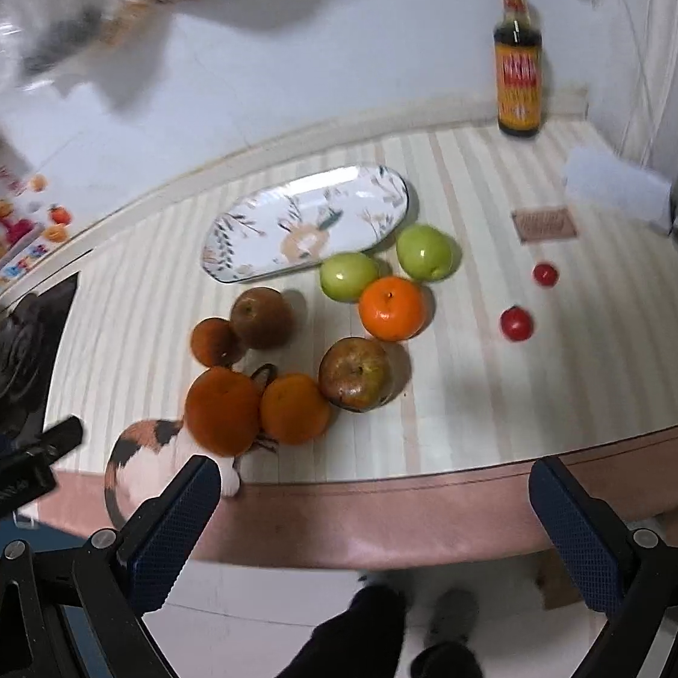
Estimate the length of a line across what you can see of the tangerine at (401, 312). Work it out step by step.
Actual span ≈ 6.8 cm
Opposite edges: (361, 295), (429, 324)
Apparent span = √((429 − 361)² + (324 − 295)²) = 74 px
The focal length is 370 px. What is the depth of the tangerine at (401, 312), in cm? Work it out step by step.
Depth = focal length × actual span ÷ apparent span = 370 × 6.8 ÷ 74 = 34.0 cm
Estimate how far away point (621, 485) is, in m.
0.262
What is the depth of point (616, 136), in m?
0.422
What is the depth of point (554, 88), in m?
0.419
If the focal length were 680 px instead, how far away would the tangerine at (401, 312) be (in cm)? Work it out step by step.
Depth = focal length × actual span ÷ apparent span = 680 × 6.8 ÷ 74 = 62.5 cm
